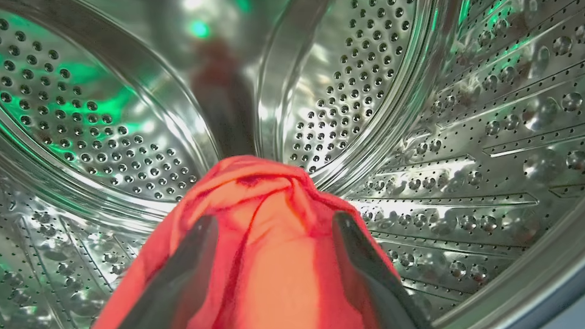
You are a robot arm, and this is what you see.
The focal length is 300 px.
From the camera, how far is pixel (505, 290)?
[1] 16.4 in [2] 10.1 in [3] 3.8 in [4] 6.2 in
[4]
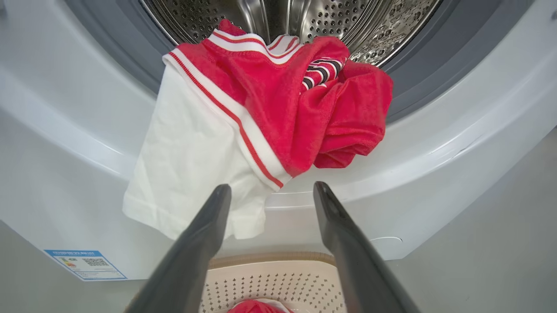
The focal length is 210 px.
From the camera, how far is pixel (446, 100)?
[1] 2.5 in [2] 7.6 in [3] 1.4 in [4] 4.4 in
[2]
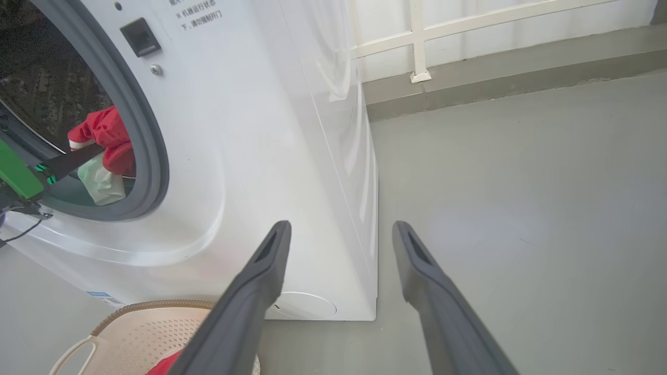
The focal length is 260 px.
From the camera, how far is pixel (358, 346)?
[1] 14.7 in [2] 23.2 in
[1]
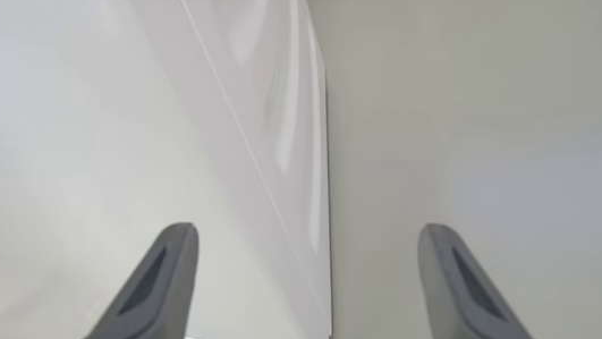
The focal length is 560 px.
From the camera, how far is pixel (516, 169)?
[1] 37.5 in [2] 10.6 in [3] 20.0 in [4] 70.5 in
[3]
